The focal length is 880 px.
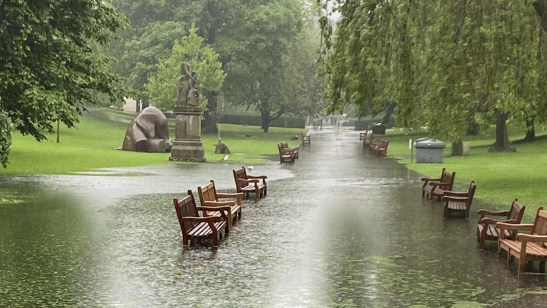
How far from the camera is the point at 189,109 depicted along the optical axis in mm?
42464

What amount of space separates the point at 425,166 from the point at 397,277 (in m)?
27.2

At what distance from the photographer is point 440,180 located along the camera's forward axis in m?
23.7

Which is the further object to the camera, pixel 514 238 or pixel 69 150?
pixel 69 150

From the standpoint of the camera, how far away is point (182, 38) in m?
65.1

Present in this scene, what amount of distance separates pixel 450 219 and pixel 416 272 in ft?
22.6

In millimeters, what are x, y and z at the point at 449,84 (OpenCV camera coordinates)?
(4387, -1722, 22033)

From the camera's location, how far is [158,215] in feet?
63.1

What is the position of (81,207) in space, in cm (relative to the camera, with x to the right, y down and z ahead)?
(-455, 126, 2061)

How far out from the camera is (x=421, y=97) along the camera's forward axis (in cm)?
2687

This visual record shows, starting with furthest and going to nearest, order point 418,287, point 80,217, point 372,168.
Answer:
point 372,168 → point 80,217 → point 418,287

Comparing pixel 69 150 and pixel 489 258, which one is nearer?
pixel 489 258

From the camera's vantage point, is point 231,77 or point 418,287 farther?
point 231,77

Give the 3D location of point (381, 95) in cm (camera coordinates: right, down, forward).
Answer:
(251, -134, 2046)

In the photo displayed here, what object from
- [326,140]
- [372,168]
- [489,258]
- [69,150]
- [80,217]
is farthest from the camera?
[326,140]

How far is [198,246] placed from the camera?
14.7 meters

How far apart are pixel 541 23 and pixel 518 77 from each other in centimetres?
226

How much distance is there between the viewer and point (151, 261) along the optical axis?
43.1ft

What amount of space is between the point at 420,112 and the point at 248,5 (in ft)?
157

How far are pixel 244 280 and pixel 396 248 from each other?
3.80 meters

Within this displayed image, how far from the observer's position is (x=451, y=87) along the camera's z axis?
2208cm

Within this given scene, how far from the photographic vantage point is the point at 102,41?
104ft

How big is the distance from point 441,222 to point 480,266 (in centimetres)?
555
